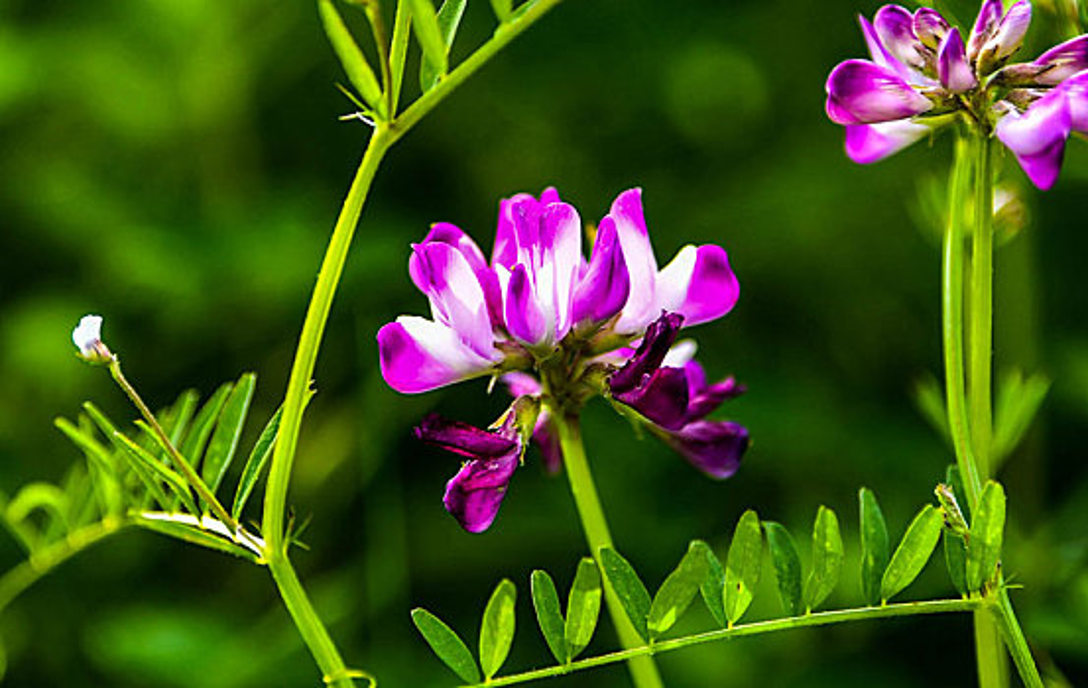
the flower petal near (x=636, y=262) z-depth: 0.169 meters
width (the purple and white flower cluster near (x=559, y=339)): 0.026 meters
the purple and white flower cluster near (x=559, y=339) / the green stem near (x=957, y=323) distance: 0.029 meters
